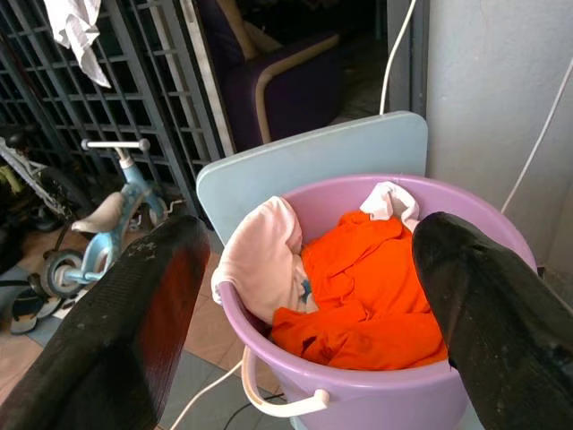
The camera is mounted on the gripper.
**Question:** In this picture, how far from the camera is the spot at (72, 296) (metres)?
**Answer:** About 1.310 m from the camera.

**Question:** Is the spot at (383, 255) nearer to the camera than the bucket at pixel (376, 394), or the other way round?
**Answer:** That's the bucket at pixel (376, 394).

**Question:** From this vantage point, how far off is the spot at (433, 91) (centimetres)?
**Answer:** It's roughly 89.6 cm from the lens.

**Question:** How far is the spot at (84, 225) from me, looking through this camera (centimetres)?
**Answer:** 120.2 cm, roughly.

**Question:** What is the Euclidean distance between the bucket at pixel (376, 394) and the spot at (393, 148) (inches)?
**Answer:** About 16.2 in apart.

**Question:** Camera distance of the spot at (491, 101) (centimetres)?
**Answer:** I'd say 85.2 cm.

